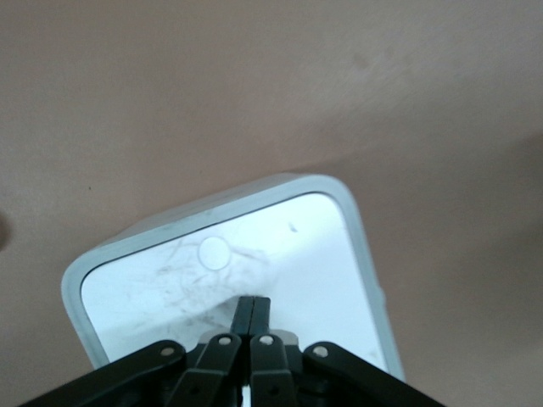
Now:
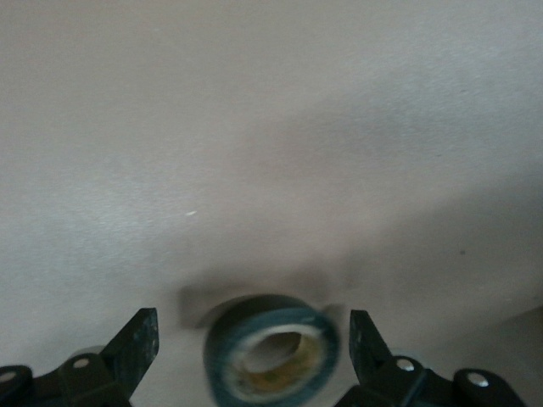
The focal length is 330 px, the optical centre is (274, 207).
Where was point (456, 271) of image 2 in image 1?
[77, 201]
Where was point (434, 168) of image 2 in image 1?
[58, 137]
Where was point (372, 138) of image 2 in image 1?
[14, 117]
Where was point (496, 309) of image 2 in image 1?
[105, 224]
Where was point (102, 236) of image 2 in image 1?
out of view
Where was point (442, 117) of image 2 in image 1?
[60, 106]
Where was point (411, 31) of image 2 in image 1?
[34, 52]
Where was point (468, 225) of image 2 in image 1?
[83, 173]
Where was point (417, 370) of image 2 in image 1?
on the gripper
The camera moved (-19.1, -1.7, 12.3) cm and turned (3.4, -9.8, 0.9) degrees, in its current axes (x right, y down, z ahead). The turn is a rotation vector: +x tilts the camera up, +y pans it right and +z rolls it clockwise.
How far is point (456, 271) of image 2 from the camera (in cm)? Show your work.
In image 1: (77, 201)
Lens distortion: small
With the camera's turn undone = (77, 201) rotated by (-3.4, 9.8, -0.9) degrees = (147, 223)
Disparity in x = 147 − 456 = -309 px
Pixels from centre = 147 − 274 = -127 px
Depth = (focal length × move right − pixels from centre × move ahead) / disparity = (330 × (-19.1) − (-127) × 12.3) / (-309) = (-6303 − (-1562.1)) / (-309) = -4740.9 / (-309) = 15.3 cm
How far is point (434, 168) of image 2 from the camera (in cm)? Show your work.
In image 1: (58, 137)
Lens distortion: small
With the camera's turn undone = (58, 137) rotated by (-3.4, 9.8, -0.9) degrees = (132, 165)
Disparity in x = 132 − 434 = -302 px
Pixels from centre = 132 − 274 = -142 px
Depth = (focal length × move right − pixels from centre × move ahead) / disparity = (330 × (-19.1) − (-142) × 12.3) / (-302) = (-6303 − (-1746.6)) / (-302) = -4556.4 / (-302) = 15.1 cm
